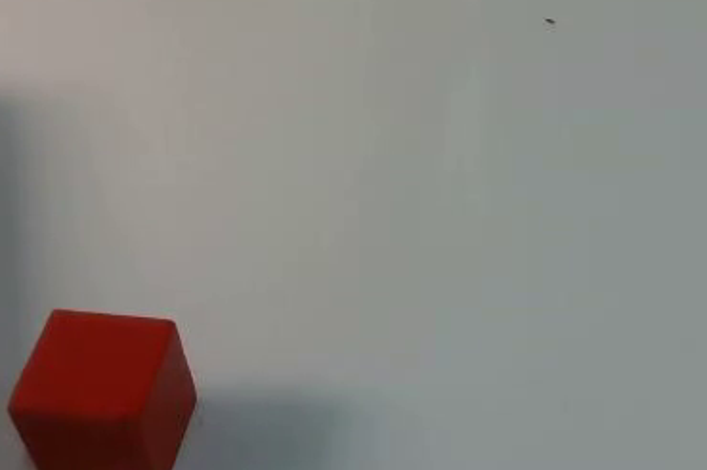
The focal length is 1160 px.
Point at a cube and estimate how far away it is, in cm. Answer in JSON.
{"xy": [102, 400], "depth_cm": 42.0}
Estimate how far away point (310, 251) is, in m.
0.545
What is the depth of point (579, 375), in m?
0.493
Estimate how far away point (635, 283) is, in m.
0.528
